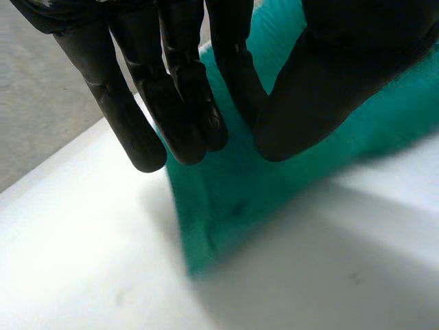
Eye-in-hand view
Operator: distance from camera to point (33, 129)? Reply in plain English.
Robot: Point (33, 129) is at a depth of 53.1 cm.
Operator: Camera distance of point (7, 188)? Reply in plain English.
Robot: From the lens, point (7, 188) is about 52.8 cm away.
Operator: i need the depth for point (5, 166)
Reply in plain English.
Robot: The depth of point (5, 166) is 52.1 cm.
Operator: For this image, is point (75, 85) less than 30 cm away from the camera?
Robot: No
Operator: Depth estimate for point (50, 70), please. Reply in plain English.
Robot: In this image, the depth of point (50, 70) is roughly 52.2 cm.
